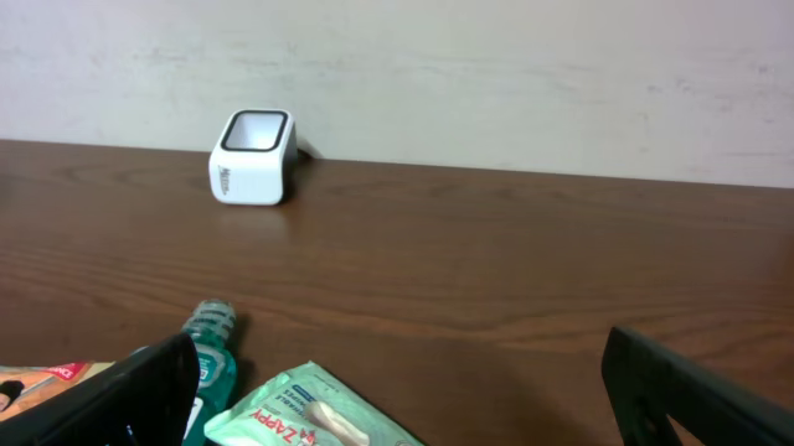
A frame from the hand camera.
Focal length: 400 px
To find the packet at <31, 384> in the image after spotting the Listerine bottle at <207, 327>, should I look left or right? left
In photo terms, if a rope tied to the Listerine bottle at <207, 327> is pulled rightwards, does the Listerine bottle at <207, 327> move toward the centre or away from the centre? toward the centre
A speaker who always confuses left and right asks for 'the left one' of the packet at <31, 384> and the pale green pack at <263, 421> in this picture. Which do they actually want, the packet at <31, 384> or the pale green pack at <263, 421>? the pale green pack
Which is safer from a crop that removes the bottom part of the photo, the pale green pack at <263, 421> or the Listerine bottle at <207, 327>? the Listerine bottle
